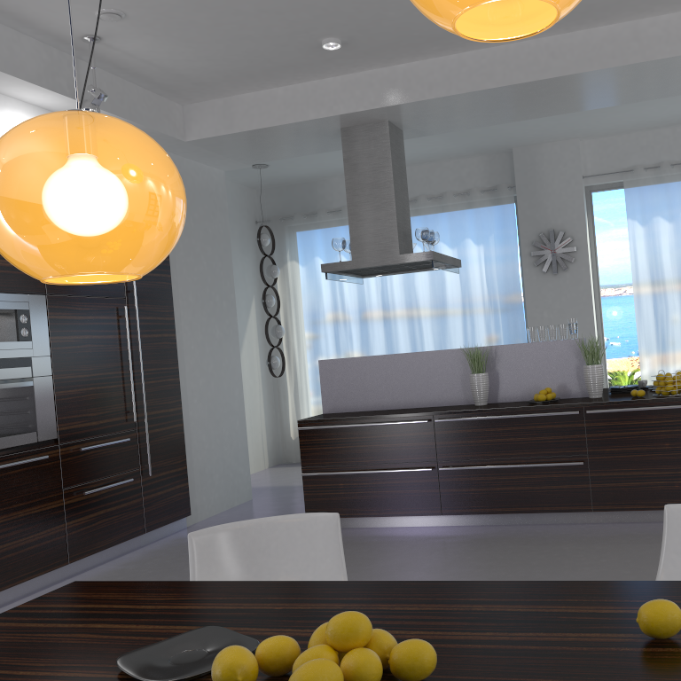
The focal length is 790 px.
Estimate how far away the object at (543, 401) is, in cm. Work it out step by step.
Edge pixels: (528, 401), (558, 401)
Actual size: about 22.5 cm
Size in pixels = 558 - 528 = 30 px
Distance = focal length * actual size / size in pixels = 790 * 22.5 / 30 = 592.5 cm
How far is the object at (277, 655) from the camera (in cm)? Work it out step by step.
Edge pixels: (254, 653), (300, 653)
Actual size: about 8.2 cm
Size in pixels = 300 - 254 = 46 px
Distance = focal length * actual size / size in pixels = 790 * 8.2 / 46 = 140.8 cm
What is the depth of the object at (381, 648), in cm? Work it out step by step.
Edge pixels: (394, 637), (383, 670)
Actual size: about 6.1 cm
Size in pixels = sqrt((394 - 383)^2 + (670 - 637)^2) = 35 px
Distance = focal length * actual size / size in pixels = 790 * 6.1 / 35 = 137.7 cm
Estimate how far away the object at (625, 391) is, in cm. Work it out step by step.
Edge pixels: (609, 389), (638, 389)
Actual size: about 22.4 cm
Size in pixels = 638 - 609 = 29 px
Distance = focal length * actual size / size in pixels = 790 * 22.4 / 29 = 610.2 cm
